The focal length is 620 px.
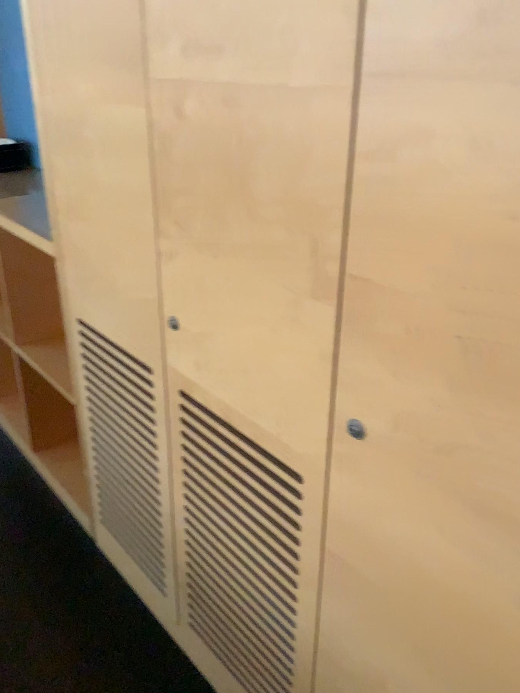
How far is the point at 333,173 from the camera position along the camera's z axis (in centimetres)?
86

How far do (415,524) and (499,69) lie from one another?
2.02ft

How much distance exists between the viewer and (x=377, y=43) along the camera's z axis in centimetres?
73

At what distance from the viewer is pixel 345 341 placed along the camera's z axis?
927mm

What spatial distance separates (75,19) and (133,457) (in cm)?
112

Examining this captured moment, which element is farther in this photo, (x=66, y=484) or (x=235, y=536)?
(x=66, y=484)

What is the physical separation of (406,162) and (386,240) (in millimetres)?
106

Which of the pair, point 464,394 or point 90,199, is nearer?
point 464,394

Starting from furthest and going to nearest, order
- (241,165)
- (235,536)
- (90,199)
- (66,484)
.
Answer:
(66,484), (90,199), (235,536), (241,165)

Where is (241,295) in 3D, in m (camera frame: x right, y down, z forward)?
(-0.03, -0.09, 1.10)

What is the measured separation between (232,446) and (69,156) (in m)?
0.86

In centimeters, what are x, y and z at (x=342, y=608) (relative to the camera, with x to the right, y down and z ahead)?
(15, 48, 113)

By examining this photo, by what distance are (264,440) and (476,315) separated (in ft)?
1.72

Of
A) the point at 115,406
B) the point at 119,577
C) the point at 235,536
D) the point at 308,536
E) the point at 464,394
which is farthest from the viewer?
the point at 119,577

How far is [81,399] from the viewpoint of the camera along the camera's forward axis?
77.2 inches

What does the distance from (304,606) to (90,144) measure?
1133mm

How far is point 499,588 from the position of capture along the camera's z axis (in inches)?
32.6

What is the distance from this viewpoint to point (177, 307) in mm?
1301

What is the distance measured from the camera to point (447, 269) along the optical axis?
0.75 meters

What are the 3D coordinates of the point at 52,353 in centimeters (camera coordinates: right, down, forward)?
(-80, 3, 238)

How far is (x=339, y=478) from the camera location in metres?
1.02

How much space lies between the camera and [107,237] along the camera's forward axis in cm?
151
